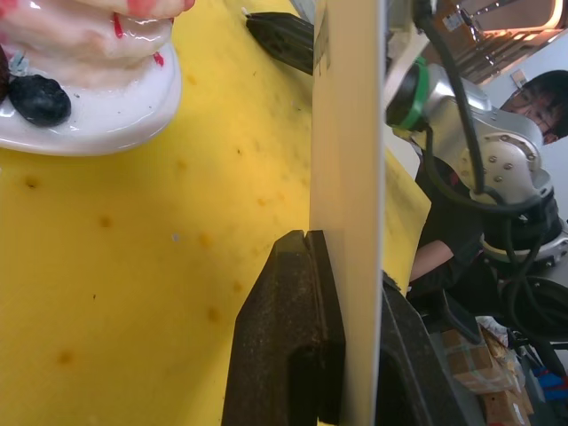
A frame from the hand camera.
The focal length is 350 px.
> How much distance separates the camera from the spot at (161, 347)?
11 cm from the camera.
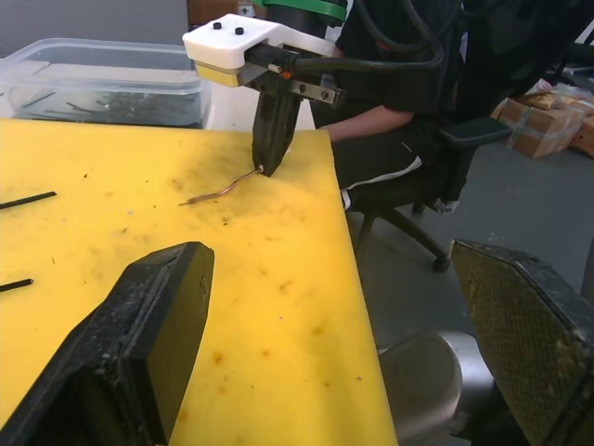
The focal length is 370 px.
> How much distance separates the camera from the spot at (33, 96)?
37 cm from the camera.
